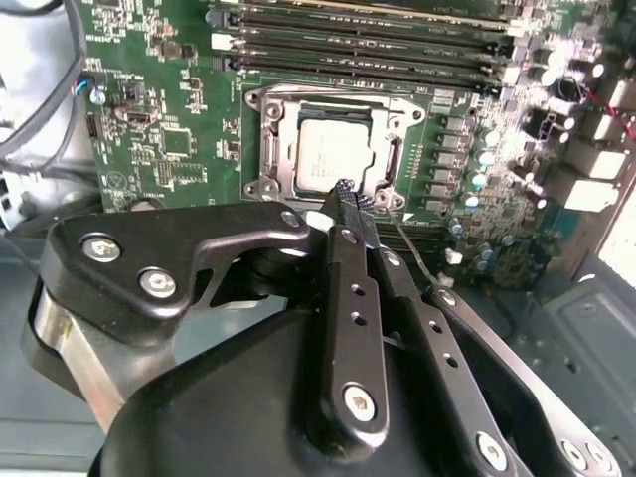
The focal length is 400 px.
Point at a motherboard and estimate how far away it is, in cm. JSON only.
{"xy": [458, 111], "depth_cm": 22.6}
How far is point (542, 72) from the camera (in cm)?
21.0
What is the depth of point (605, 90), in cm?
21.3
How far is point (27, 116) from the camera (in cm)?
24.0
